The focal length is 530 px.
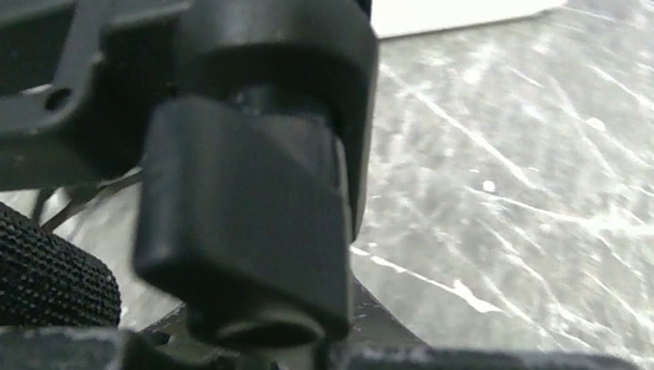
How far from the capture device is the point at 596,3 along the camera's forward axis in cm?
47.2

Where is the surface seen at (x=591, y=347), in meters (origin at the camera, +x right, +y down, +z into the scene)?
(0.166, 0.102, 0.334)

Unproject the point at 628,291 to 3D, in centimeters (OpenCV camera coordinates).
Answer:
(19.9, 7.0, 35.1)

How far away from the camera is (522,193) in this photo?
0.383m

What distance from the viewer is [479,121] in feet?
1.350

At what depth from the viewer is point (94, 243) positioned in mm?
359

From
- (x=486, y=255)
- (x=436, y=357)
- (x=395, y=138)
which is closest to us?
(x=436, y=357)

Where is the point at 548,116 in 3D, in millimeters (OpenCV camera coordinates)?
(172, -53, 415)

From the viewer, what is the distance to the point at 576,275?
355 millimetres

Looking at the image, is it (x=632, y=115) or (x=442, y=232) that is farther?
(x=632, y=115)

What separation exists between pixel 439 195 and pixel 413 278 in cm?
6.5

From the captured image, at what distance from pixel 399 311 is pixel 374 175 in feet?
0.326

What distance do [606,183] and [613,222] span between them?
0.103 ft

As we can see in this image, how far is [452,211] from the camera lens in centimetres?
37.5

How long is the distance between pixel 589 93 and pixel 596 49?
48mm

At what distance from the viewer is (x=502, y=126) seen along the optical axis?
1.343 ft

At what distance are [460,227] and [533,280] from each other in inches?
2.29

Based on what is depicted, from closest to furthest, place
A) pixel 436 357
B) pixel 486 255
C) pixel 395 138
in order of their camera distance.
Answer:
pixel 436 357, pixel 486 255, pixel 395 138

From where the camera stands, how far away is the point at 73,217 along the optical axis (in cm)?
36.9

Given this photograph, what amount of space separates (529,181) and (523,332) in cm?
11.0

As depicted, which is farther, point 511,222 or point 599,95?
point 599,95

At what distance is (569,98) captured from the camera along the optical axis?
0.424 metres

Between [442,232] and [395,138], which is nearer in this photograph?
[442,232]
